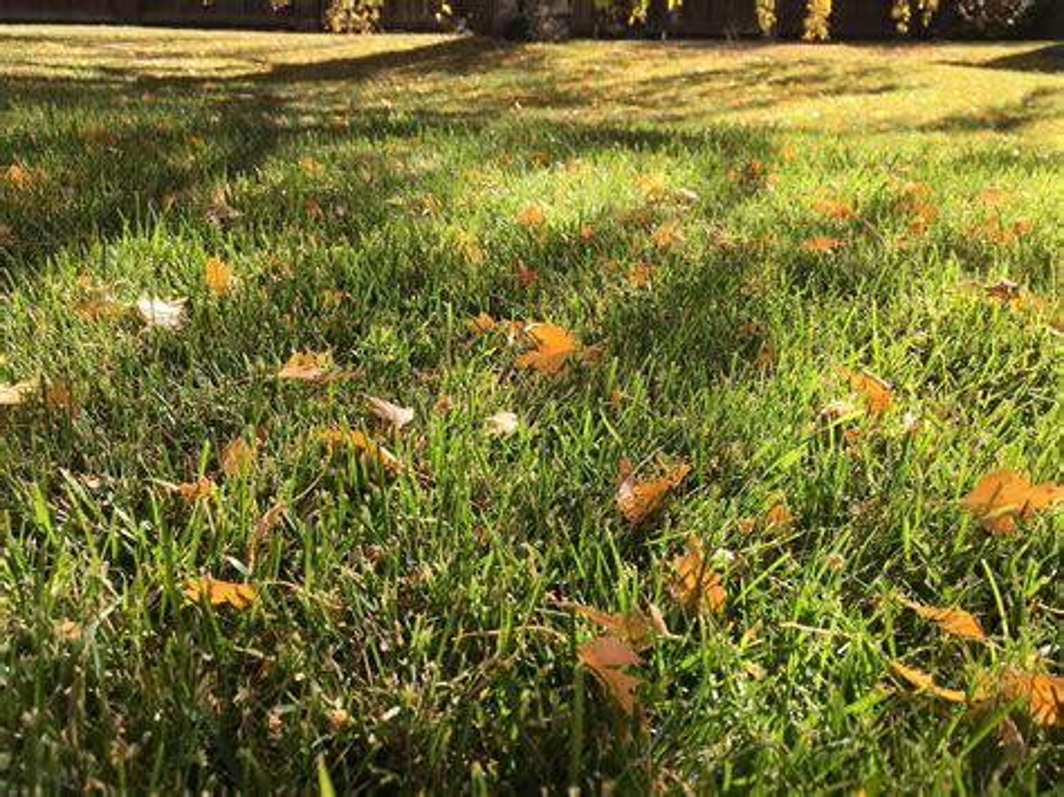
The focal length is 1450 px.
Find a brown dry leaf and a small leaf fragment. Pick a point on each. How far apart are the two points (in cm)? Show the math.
Brown dry leaf: pixel (627, 625), depth ≈ 86.7 cm
Small leaf fragment: pixel (948, 618), depth ≈ 91.0 cm
Gap in the image plane ≈ 20.4 cm
Depth gap = 91.0 - 86.7 = 4.3 cm
Straight-line distance = sqrt(gap in the image plane^2 + depth gap^2) = sqrt(20.4^2 + 4.3^2) = 20.8 cm
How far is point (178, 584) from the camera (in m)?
0.90
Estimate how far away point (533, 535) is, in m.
1.00
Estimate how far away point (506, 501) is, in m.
1.00
